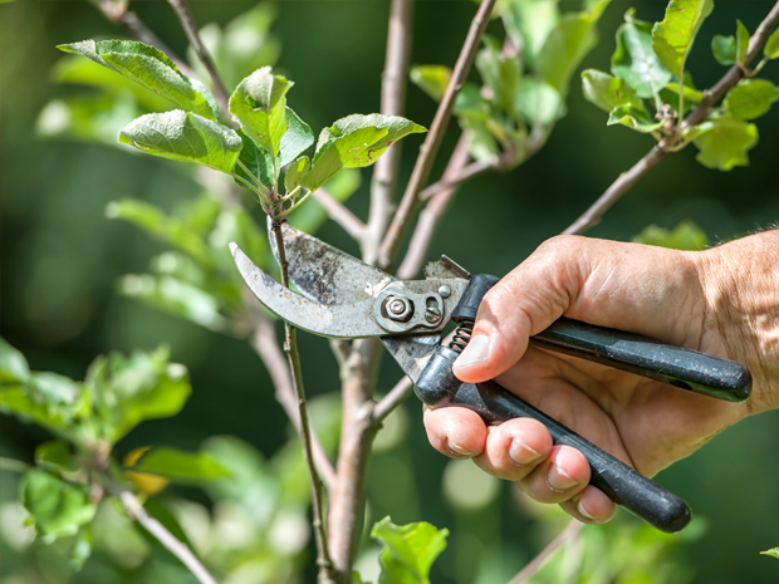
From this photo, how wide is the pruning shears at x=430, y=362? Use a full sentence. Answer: The estimated width of the pruning shears at x=430, y=362 is 55 millimetres.
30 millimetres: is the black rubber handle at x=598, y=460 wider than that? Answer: No.
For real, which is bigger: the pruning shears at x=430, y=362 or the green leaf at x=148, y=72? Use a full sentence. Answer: Of the pruning shears at x=430, y=362 and the green leaf at x=148, y=72, the object with the longer maximum extent is the pruning shears.
